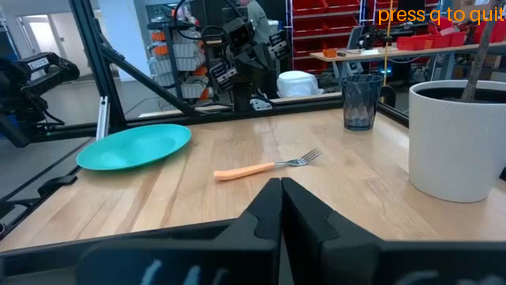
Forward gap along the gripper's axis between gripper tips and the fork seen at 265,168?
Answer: 31.0 centimeters or so.
